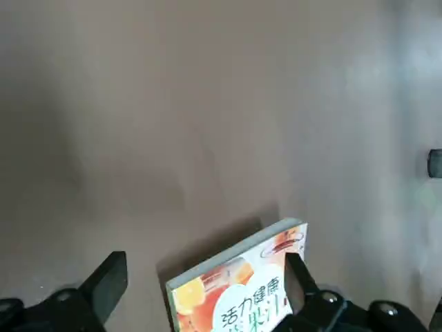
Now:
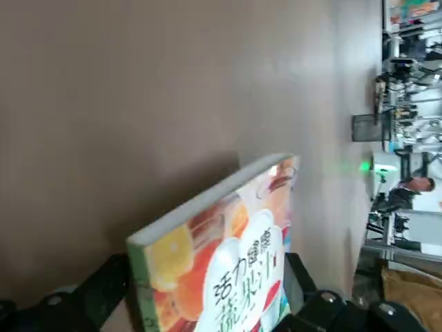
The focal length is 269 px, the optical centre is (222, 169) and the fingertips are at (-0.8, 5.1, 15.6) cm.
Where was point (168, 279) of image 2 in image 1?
[187, 307]
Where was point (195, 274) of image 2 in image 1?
[206, 306]
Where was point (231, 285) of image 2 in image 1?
[237, 315]
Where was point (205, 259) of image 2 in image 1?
[214, 297]
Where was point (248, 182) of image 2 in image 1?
[251, 248]
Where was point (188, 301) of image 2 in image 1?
[201, 322]
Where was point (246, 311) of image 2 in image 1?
out of view
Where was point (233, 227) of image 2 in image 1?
[238, 278]
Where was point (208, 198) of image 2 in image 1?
[218, 260]
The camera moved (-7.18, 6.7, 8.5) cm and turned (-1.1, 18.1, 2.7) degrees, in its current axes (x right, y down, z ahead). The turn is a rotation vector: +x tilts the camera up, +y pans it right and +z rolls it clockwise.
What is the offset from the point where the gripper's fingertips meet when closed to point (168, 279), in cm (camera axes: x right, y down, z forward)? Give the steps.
In image 1: (187, 307)
Lens distortion: small
Corrected for the turn = (187, 307) rotated by (1.1, -18.1, -2.7) degrees = (102, 317)
Shift in x = 102 − 168 = -66 px
Pixels from centre = 102 − 222 = -120 px
Depth = (focal length × move right − pixels from centre × move ahead) / shift = (269 × (-7.18) − (-120) × 8.5) / (-66) = (-1931.42 − (-1020)) / (-66) = -911.42 / (-66) = 13.8 cm
Right of the camera = (x − centre x) × depth / focal length = (168 − 222) × 13.8 / 269 = -2.8 cm
Down from the camera = (y − centre y) × depth / focal length = (279 − 169) × 13.8 / 269 = 5.6 cm
Offset = (right, down, depth) − fingertips = (-2.8, 5.6, 13.8) − (-0.8, 5.1, 15.6) = (-2.0, 0.5, -1.8) cm
Between the fingers? yes
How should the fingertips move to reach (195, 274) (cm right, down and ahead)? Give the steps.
In image 1: (206, 306)
Lens distortion: small
Corrected for the turn = (206, 306) rotated by (1.1, -18.1, -2.7) degrees = (124, 311)
Shift in x = 124 − 195 = -71 px
Pixels from centre = 124 − 222 = -98 px
Depth = (focal length × move right − pixels from centre × move ahead) / shift = (269 × (-7.18) − (-98) × 8.5) / (-71) = (-1931.42 − (-833)) / (-71) = -1098.42 / (-71) = 15.5 cm
Right of the camera = (x − centre x) × depth / focal length = (195 − 222) × 15.5 / 269 = -1.6 cm
Down from the camera = (y − centre y) × depth / focal length = (274 − 169) × 15.5 / 269 = 6.1 cm
Offset = (right, down, depth) − fingertips = (-1.6, 6.1, 15.5) − (-0.8, 5.1, 15.6) = (-0.8, 1.0, -0.1) cm
Between the fingers? yes
